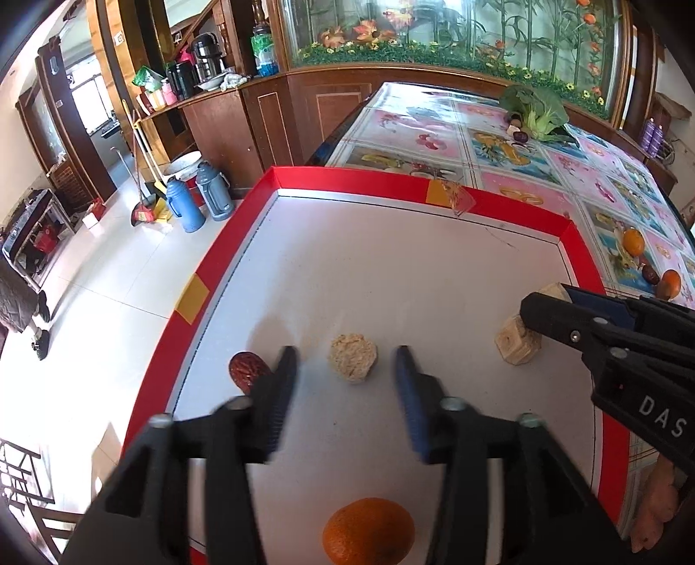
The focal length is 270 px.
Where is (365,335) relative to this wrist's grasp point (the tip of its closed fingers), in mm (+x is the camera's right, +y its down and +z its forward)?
(11, -10, 5)

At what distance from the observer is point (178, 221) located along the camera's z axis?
4.871 feet

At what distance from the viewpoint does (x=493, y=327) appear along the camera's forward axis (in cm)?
13.4

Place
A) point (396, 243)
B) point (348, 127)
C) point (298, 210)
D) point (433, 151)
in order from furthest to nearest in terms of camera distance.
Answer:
point (348, 127) > point (433, 151) > point (298, 210) > point (396, 243)

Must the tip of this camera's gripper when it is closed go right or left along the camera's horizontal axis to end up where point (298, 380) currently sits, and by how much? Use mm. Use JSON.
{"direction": "left", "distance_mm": 22}

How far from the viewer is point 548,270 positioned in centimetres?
15.7

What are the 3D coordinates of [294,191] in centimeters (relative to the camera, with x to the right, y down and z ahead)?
(-4.0, -7.6, 20.3)

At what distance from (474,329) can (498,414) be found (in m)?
0.049

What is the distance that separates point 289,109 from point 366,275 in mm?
1333

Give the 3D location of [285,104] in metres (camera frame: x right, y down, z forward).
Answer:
(-0.294, -0.903, 1.086)

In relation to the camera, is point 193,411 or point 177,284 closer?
point 193,411

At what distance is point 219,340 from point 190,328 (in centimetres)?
1.8

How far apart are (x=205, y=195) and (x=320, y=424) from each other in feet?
4.900

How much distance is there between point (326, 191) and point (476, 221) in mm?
119

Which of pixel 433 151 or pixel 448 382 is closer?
pixel 448 382

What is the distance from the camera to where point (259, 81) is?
3.056ft

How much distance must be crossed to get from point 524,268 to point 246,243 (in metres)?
0.196

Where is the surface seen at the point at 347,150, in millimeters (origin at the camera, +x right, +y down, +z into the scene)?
(3, -143, 257)

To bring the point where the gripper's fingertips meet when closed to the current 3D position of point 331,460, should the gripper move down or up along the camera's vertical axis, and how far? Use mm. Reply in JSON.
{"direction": "down", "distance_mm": 42}

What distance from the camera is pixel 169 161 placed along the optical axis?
1.392 metres

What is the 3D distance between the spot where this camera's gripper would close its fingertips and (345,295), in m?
0.036

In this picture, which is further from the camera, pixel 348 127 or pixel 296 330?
pixel 348 127

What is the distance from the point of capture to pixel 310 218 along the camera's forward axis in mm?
188

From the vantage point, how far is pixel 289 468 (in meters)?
0.097

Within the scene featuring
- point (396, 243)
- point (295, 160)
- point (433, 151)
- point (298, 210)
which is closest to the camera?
point (396, 243)

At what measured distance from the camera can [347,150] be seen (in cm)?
25.7

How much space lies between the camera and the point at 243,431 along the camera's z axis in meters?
0.066
